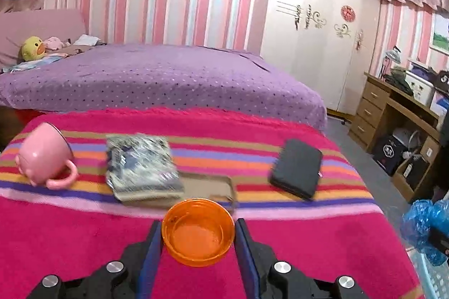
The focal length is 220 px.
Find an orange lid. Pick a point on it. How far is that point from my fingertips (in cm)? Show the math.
Where the fingertips would meet: pixel (197, 229), depth ≈ 13.1 cm
Orange lid: pixel (198, 232), depth ≈ 12.0 cm
Ahead = object depth − fingertip depth = 12.0 − 13.1 = -1.1 cm
Right of the fingertips ≈ 0.1 cm
Down from the fingertips ≈ -0.1 cm
Distance = √(ahead² + right² + down²) = √((-1.1)² + 0.1² + (-0.1)²) = 1.1 cm
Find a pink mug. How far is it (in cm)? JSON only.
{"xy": [46, 161], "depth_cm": 24.8}
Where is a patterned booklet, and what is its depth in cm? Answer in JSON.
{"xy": [142, 168], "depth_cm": 28.1}
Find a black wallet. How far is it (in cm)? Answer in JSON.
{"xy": [297, 168], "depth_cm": 34.2}
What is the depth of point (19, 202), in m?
0.231
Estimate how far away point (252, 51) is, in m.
2.292
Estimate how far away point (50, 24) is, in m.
1.514
